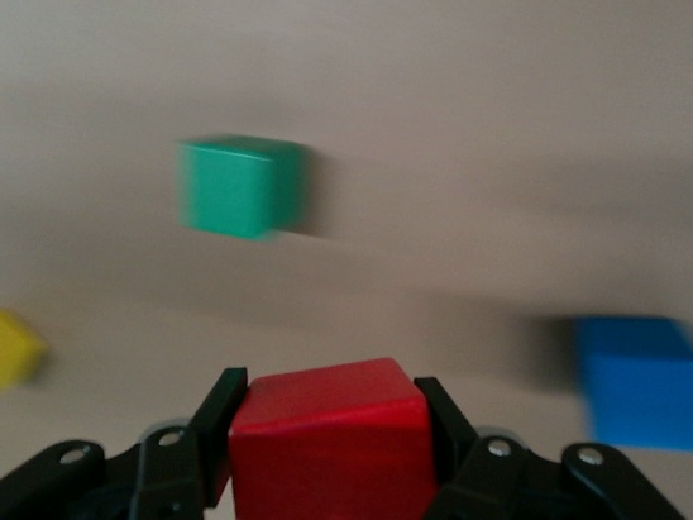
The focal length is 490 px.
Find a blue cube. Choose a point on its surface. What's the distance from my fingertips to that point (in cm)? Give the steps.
Where the fingertips would meet: at (337, 396), depth ≈ 16.4 cm
Blue cube: at (644, 380), depth ≈ 22.5 cm
Forward = object depth - fingertip depth = 22.5 - 16.4 = 6.1 cm
Right of the fingertips ≈ 13.8 cm
Down from the fingertips ≈ 1.5 cm
Total distance = √(forward² + right² + down²) = √(6.1² + 13.8² + 1.5²) = 15.2 cm
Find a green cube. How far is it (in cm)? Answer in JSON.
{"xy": [240, 185], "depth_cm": 25.2}
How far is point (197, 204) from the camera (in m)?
0.263
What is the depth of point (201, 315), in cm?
34.4
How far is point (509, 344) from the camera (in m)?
0.289
